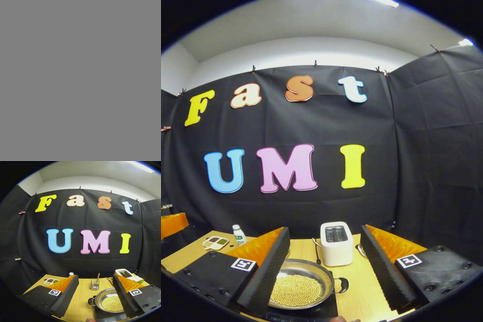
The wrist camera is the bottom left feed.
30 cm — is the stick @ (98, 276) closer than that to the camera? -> no
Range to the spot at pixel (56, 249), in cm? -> 80.3
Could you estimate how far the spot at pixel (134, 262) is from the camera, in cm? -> 77.4
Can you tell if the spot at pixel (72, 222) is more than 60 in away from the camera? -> no
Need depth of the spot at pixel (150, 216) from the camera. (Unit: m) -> 0.641
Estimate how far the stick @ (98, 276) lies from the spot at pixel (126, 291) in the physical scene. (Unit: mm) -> 618
